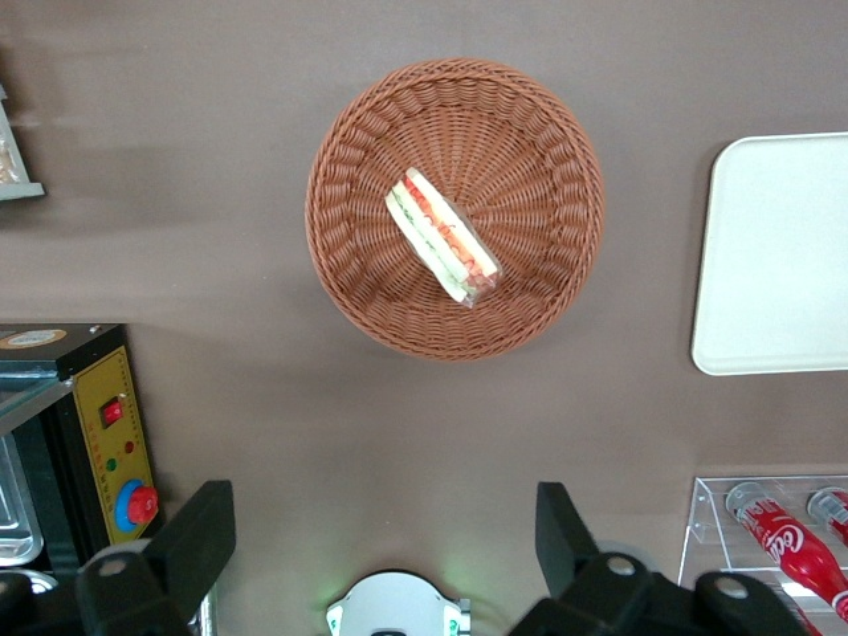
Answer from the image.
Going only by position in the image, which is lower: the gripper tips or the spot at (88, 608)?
the spot at (88, 608)

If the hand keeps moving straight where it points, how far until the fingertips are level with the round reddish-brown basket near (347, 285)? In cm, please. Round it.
39 cm

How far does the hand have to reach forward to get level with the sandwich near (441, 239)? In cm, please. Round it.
33 cm

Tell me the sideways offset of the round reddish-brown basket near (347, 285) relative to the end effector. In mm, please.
69 mm left

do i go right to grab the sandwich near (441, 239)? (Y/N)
Y

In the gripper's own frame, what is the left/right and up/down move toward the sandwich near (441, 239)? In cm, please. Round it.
3 cm right, then 8 cm up

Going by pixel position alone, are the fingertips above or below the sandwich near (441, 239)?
below

